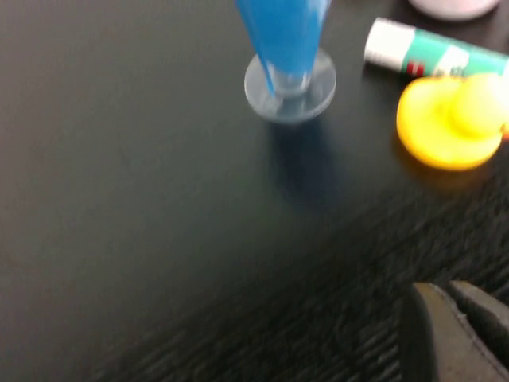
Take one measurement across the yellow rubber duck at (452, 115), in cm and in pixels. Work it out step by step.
Actual size ~ 4.6 cm
Edges: (452, 77), (452, 169)
Apparent size = 169 - 77 = 92 px
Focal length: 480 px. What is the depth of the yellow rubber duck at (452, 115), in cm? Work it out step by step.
Distance from the camera = focal length * actual size / apparent size = 480 * 4.6 / 92 = 24.0 cm
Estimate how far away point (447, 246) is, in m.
0.23
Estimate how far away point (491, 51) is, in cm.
26.8
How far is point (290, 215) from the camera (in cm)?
24.3
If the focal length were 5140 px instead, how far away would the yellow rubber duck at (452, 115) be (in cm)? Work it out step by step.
Distance from the camera = focal length * actual size / apparent size = 5140 * 4.6 / 92 = 257.0 cm
